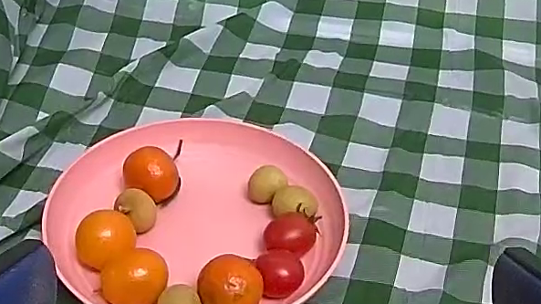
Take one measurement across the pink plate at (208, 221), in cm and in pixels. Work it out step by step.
Real span: about 19.5 cm
Edge pixels: (42, 228), (347, 228)
Apparent span = 347 - 42 = 305 px
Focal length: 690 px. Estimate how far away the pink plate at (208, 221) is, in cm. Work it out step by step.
Depth = focal length * real span / apparent span = 690 * 19.5 / 305 = 44.1 cm
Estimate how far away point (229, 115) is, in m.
0.555
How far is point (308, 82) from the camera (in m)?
0.594
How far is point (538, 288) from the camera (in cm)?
10.8
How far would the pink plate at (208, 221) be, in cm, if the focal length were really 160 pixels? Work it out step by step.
Depth = focal length * real span / apparent span = 160 * 19.5 / 305 = 10.2 cm
